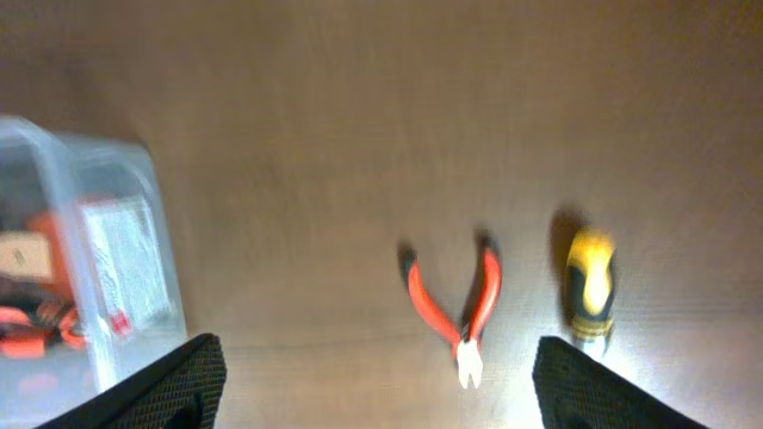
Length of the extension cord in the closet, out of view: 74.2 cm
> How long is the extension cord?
74.2 cm
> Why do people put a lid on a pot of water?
It traps heat so the water boils sooner.
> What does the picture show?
A blurry view of a brown surface with a small pair of pliers, a yellow and black handled tool, and a clear bin of items on the left, with dark gripper fingers at the bottom edge.
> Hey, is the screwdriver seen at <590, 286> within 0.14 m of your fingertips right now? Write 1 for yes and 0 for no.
0
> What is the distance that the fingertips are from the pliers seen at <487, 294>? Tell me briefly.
approx 0.202 m
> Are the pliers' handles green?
No, they're red.
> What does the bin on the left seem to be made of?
It looks like clear plastic.
